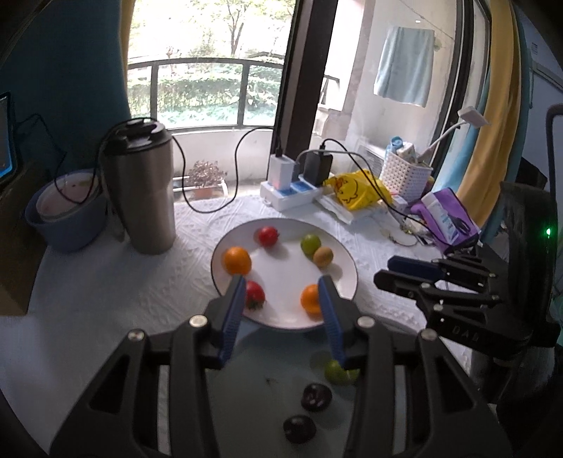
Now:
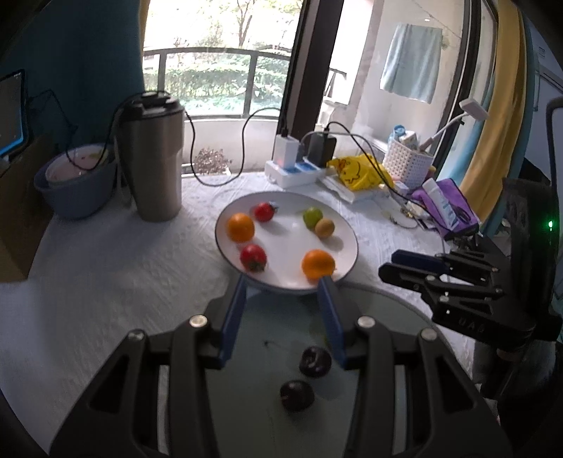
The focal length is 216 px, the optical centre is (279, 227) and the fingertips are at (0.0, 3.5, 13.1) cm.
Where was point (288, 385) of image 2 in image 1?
[291, 421]
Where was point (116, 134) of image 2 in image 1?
[102, 166]
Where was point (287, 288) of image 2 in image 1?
[287, 328]
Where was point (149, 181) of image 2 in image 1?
[140, 216]
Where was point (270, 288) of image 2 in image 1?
[269, 328]
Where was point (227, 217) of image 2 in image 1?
[222, 250]
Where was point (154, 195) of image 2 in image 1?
[146, 229]
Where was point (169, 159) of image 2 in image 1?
[159, 192]
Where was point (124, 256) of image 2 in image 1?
[121, 293]
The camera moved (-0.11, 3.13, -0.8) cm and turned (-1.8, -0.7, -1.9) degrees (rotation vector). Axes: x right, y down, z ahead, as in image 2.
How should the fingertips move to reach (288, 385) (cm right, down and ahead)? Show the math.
Same point in image 1: (291, 421)
Lens distortion: too large to triangulate
Estimated depth ≈ 13.4 cm
Right of the camera ≈ 0.7 cm
Down from the camera ≈ 12.2 cm
Offset = (right, down, depth) − fingertips = (0.7, 12.2, 13.4) − (0.0, 3.5, 13.1) = (0.7, 8.7, 0.3) cm
Between the fingers? no
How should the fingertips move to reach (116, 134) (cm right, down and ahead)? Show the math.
Same point in image 1: (102, 166)
Lens distortion: too large to triangulate
Estimated depth ≈ 18.3 cm
Right of the camera ≈ -19.3 cm
Down from the camera ≈ -11.0 cm
Offset = (right, down, depth) − fingertips = (-19.3, -11.0, 18.3) − (0.0, 3.5, 13.1) = (-19.3, -14.5, 5.2) cm
Between the fingers? no
